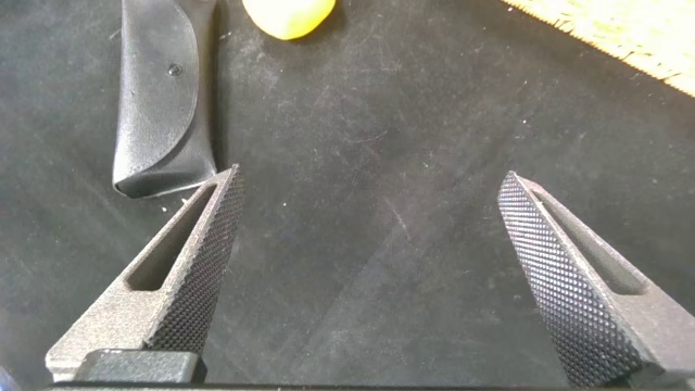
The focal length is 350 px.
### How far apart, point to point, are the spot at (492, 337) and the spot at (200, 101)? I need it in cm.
26.5 cm

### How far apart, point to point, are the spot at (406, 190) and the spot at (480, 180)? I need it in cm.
5.2 cm

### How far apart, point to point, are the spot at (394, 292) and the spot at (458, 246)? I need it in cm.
5.4 cm

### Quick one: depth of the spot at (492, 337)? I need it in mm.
227 mm

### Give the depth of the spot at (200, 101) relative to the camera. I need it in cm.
26.6 cm

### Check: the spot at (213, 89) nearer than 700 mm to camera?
yes

